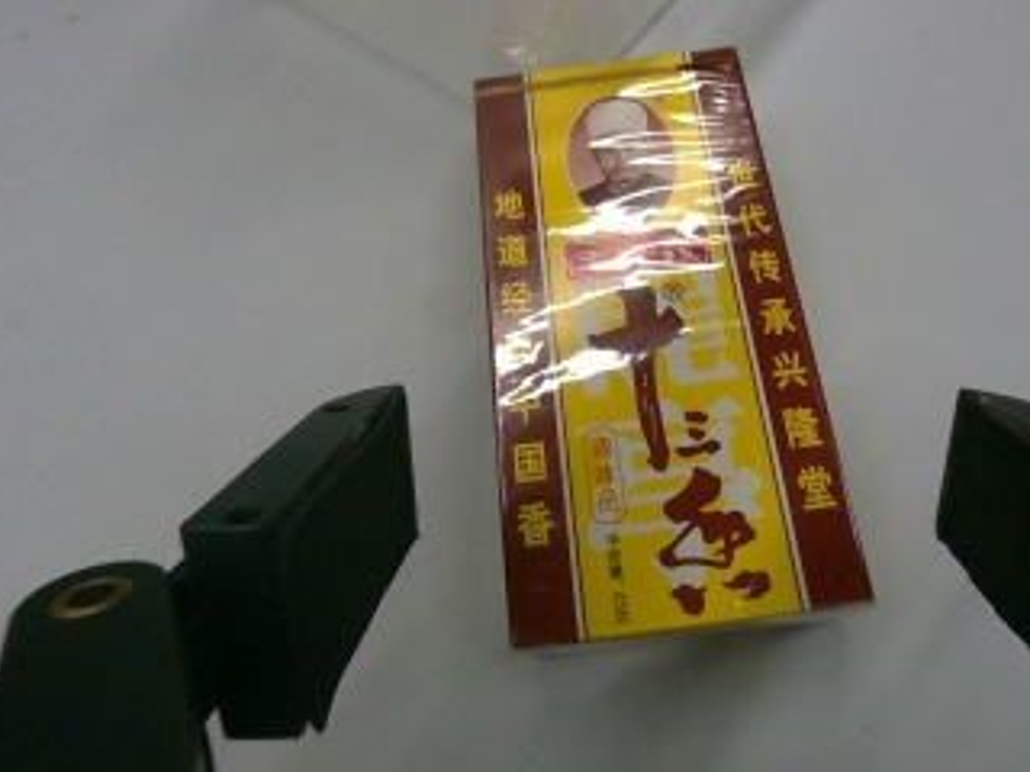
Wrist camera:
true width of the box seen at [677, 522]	6 cm
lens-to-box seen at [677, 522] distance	12 cm
